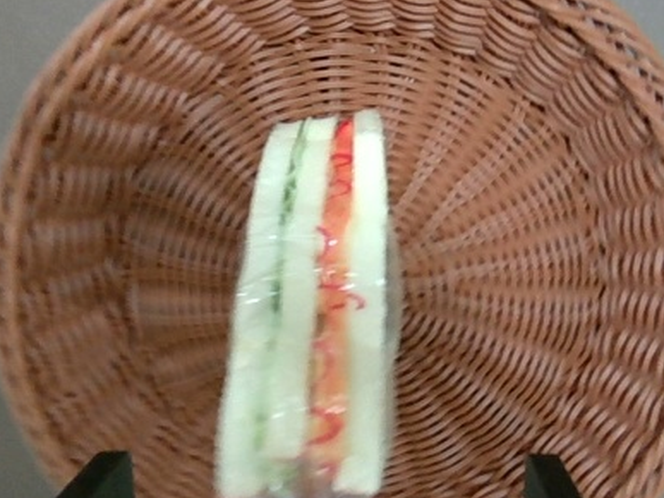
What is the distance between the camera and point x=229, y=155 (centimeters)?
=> about 29.6 cm
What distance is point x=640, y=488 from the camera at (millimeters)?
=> about 256 mm
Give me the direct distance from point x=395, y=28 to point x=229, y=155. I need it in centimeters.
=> about 9.0 cm
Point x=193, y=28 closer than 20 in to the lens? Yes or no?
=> yes
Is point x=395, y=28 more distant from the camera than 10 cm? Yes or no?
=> yes
